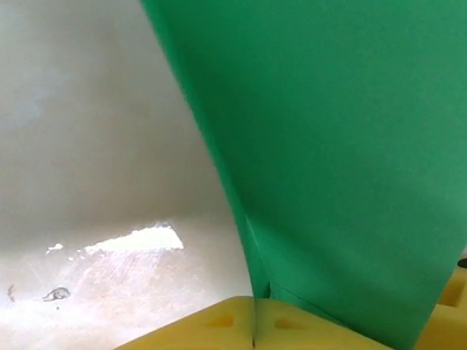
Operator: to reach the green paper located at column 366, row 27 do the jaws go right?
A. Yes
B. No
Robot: A. Yes
